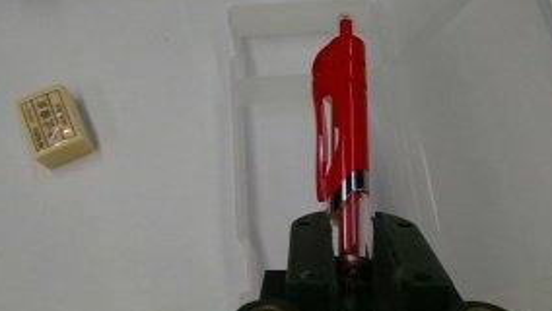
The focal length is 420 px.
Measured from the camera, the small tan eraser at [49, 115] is 19.0 cm away.
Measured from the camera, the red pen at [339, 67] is 9.8 cm away.
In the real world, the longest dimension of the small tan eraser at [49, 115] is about 3.4 cm.
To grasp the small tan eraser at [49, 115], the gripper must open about 2.3 cm.
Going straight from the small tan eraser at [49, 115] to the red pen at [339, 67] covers 15.5 cm.
